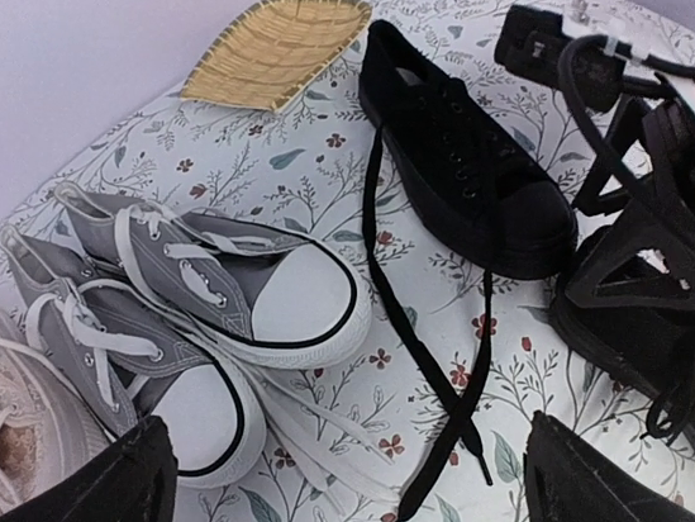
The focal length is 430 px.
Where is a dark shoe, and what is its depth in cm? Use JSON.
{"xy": [451, 151], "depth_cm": 29.1}
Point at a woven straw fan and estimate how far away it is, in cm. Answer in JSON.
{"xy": [289, 37], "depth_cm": 47.1}
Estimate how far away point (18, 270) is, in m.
0.256
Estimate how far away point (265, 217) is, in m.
0.330
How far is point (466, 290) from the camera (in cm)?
27.2
